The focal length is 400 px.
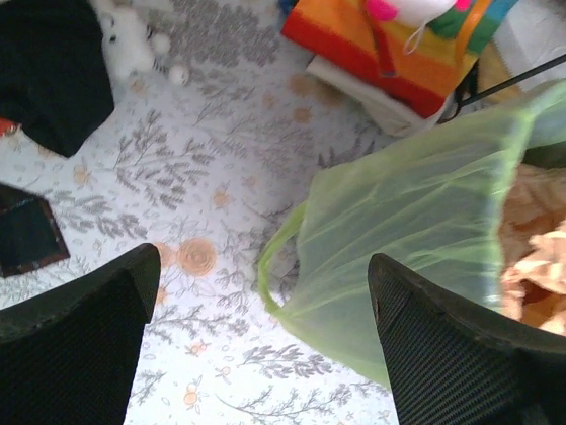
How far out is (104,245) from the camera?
36.7cm

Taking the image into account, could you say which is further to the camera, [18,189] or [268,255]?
[268,255]

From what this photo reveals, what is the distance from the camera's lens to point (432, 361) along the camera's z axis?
9.5 cm

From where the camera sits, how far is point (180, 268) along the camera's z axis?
1.292ft

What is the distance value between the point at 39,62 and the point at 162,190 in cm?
15.2

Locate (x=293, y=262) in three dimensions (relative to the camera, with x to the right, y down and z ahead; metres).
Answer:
(0.011, 0.056, 0.441)

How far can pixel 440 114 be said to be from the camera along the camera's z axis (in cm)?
50.3

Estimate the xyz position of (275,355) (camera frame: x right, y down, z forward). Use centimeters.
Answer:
(-0.8, 15.3, 42.0)

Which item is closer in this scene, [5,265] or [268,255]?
[5,265]

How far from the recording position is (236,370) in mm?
405

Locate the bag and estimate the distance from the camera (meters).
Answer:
[418,221], 0.228 meters

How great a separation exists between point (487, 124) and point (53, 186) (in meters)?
0.354

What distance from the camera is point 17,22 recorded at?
0.304 m

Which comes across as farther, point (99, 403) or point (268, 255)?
point (268, 255)

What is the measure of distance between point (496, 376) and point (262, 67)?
440 mm

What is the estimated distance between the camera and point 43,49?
1.021ft

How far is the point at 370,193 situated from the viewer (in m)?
0.262

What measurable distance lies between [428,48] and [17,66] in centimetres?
44.7
